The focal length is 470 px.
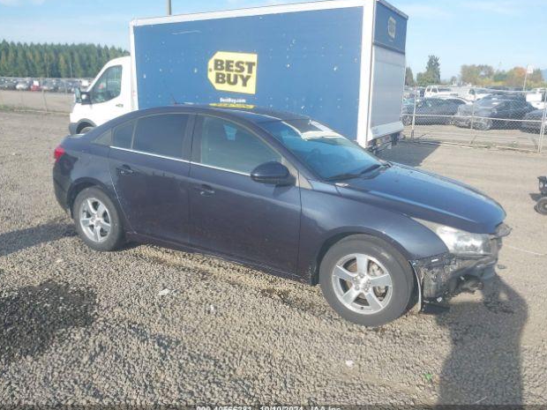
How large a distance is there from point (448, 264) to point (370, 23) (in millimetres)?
5190

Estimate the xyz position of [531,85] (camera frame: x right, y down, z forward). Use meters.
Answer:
(37.40, -17.26, 68.43)

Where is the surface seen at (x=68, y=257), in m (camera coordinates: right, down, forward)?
(-2.08, 0.53, 4.79)

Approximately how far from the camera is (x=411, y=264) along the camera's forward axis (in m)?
3.37

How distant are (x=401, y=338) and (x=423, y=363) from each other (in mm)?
325

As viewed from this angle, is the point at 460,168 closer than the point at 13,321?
No

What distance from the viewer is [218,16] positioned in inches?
342

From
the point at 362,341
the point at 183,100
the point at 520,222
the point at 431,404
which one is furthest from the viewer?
the point at 183,100

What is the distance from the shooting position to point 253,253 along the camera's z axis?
402cm

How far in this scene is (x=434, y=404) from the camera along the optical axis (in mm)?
2743

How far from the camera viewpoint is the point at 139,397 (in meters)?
2.73

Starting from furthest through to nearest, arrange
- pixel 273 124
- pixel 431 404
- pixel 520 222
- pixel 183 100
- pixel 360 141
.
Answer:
pixel 183 100 → pixel 360 141 → pixel 520 222 → pixel 273 124 → pixel 431 404

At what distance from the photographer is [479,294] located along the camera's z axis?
4.16m

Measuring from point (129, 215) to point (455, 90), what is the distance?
1522 inches

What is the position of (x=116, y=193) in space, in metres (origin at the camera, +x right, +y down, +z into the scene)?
(-1.57, -0.11, 4.70)

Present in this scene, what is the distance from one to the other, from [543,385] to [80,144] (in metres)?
4.66

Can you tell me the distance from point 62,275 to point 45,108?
2494 cm

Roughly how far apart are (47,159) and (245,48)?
5.24 m

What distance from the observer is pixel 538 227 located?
6343mm

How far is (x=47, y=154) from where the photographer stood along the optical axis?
1108cm

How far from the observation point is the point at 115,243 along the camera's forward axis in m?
4.83

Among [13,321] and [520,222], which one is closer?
[13,321]

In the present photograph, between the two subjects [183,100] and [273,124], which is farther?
[183,100]
